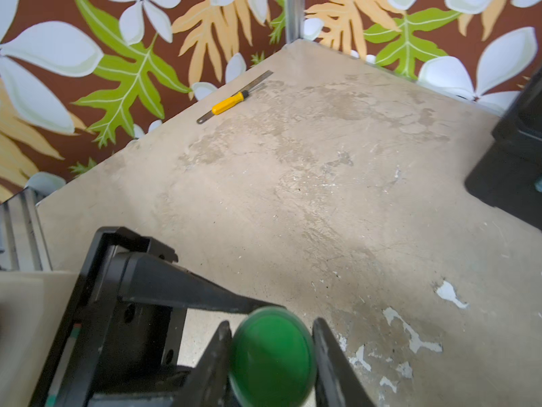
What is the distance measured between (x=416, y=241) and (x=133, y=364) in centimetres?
32.6

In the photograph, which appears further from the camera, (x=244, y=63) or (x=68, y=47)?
(x=244, y=63)

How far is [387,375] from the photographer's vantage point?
238mm

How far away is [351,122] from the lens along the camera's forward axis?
0.436 m

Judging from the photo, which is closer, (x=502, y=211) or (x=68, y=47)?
(x=502, y=211)

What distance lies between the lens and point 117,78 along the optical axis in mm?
443

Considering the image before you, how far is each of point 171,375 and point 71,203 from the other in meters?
0.436

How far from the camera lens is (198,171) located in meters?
0.417

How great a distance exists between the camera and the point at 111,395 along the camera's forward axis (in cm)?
9.2

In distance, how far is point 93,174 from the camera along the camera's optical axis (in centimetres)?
44.5

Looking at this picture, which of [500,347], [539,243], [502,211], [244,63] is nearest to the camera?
[500,347]

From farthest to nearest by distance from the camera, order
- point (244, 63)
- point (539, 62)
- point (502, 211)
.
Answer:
1. point (244, 63)
2. point (539, 62)
3. point (502, 211)

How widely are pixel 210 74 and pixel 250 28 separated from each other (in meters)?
0.152

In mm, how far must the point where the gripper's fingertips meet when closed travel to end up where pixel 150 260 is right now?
67

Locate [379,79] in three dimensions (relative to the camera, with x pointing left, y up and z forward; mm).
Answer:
(-234, 249, 494)

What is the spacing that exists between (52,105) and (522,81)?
813 millimetres

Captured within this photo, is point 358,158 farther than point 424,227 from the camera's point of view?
Yes

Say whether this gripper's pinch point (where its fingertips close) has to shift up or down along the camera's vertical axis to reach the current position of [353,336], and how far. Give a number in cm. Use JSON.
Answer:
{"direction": "down", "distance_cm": 8.9}

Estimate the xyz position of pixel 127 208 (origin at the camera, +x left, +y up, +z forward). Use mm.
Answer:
(249, -8, 393)

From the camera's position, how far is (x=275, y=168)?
1.309 feet

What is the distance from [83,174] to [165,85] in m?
0.245

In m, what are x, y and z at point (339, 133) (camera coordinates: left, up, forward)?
(-0.128, 0.122, 0.425)

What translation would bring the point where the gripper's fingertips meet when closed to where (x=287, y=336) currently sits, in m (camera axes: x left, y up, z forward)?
(-0.006, 0.004, -0.009)

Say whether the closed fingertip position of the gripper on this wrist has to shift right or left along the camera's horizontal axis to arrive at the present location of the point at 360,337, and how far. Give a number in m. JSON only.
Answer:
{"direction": "right", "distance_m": 0.101}

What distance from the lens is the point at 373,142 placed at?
1.321 feet

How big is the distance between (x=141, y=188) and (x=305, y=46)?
52.8 centimetres

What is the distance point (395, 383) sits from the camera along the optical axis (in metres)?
0.234
